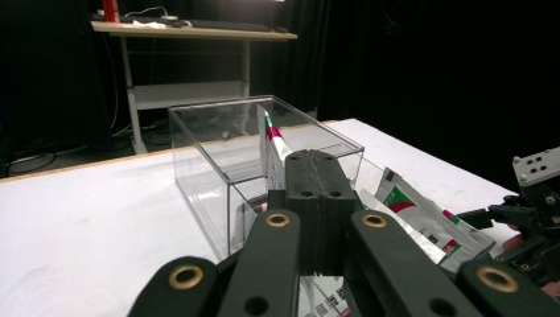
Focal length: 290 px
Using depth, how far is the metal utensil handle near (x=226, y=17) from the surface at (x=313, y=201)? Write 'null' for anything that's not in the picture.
null
Find the box. Give the pixel, then the depth in meters. Write 'null' for anything that's not in the picture.
(x=198, y=152), 0.276 m
What's the distance from my viewpoint to the surface at (x=25, y=87)?
1.288 m
The surface at (x=73, y=295) is how far from the camera?
0.243 m
